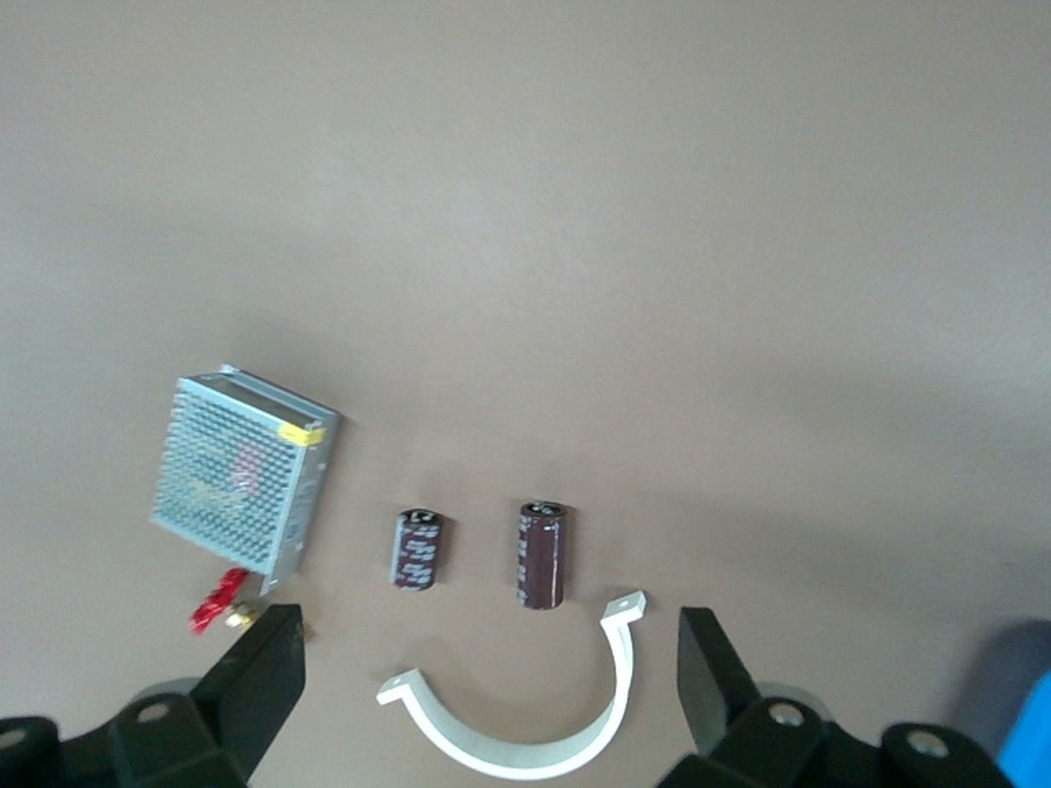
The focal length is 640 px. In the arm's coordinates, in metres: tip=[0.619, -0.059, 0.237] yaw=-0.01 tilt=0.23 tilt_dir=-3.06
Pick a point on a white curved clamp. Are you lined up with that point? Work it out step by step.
White curved clamp: at (527, 760)
Going straight down, the gripper lands at: (604, 457)
Error right in the picture ≈ -0.052 m
Error up in the picture ≈ -0.209 m
Picture right, in the arm's axes = (cos(yaw), sin(yaw)) = (cos(-0.01), sin(-0.01)) = (1.000, -0.010)
Picture up, in the arm's axes = (-sin(yaw), cos(yaw)) = (0.010, 1.000)
Move = error right · picture right + error up · picture up = -0.052 · (1.000, -0.010) + (-0.209) · (0.010, 1.000) = (-0.054, -0.208) m
Goal = tip + move = (0.619, -0.059) + (-0.054, -0.208) = (0.565, -0.267) m
Distance to move = √((-0.054)² + (-0.208)²) = 0.215 m
Lined up (within 0.02 m)? 0.215 ≥ 0.02, so no
